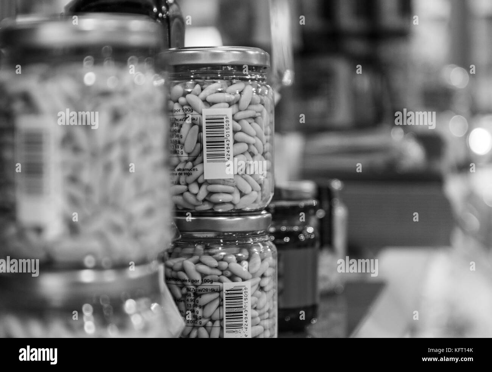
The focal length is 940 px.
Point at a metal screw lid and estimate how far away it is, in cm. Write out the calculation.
Location: (218, 56)
Endpoints: (165, 55), (269, 56)
Size in the image = √((269 - 165)² + (56 - 55)²) = 104 px
True size ≈ 6.1 cm
Distance = focal length · true size / size in the image = 940 · 6.1 / 104 = 55.1 cm
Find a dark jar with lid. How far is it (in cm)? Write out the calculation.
Location: (295, 252)
Endpoints: (294, 182), (298, 330)
Size in the image = √((298 - 294)² + (330 - 182)²) = 148 px
True size ≈ 10.7 cm
Distance = focal length · true size / size in the image = 940 · 10.7 / 148 = 68.0 cm
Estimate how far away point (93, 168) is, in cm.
45.7
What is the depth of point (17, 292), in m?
0.46
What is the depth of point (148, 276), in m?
0.48
